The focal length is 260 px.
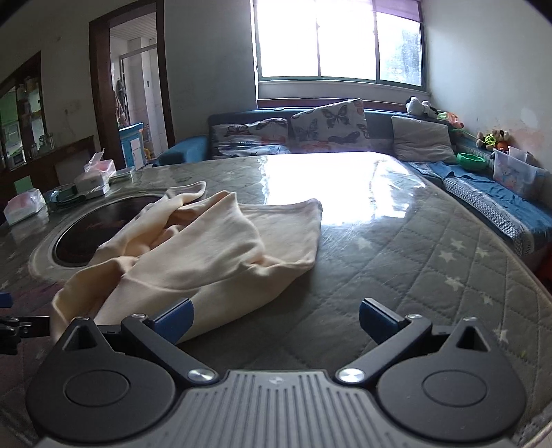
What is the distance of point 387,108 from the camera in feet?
7.233

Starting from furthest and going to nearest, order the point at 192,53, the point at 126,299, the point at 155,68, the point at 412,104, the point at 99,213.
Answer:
the point at 155,68, the point at 412,104, the point at 192,53, the point at 99,213, the point at 126,299

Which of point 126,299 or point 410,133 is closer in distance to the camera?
point 126,299

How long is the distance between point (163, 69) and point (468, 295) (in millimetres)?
2474

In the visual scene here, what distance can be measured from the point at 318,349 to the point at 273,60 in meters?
2.978

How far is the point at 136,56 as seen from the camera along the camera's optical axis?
296.2 centimetres

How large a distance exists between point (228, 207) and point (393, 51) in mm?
3223

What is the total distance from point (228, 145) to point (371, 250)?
175.9 centimetres

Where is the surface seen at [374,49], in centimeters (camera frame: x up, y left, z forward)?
(220.3, -114.5, 219.8)

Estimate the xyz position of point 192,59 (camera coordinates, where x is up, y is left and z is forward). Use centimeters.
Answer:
(153.7, 70.8, 171.1)

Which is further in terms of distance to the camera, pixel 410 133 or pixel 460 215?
pixel 410 133

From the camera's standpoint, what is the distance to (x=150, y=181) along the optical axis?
1.768ft

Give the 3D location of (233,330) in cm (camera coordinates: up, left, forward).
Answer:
(-7.0, 3.2, 18.6)

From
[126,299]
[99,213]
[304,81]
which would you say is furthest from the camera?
[304,81]

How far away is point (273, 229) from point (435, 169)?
1809 mm

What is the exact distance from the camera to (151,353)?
6.5 centimetres

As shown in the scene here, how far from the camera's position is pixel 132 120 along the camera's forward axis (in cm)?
356.1

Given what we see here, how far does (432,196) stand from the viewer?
0.387 metres

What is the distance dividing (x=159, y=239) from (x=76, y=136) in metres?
2.783

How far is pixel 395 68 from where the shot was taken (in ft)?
7.551

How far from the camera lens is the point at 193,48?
5.433ft

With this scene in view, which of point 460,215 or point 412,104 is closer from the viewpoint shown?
point 460,215

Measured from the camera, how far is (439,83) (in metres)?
2.080
